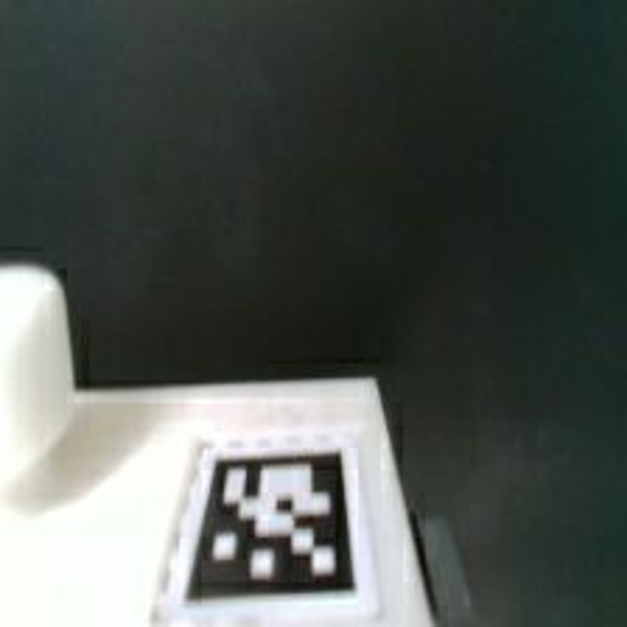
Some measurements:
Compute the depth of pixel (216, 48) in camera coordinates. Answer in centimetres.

around 9.6 centimetres

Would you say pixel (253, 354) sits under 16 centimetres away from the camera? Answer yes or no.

yes

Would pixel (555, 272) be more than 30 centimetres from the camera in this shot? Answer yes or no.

no

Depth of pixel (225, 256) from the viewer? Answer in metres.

around 0.102 metres

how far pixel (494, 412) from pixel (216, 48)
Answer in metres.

around 0.081 metres

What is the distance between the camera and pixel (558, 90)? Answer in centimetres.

around 10.0 centimetres

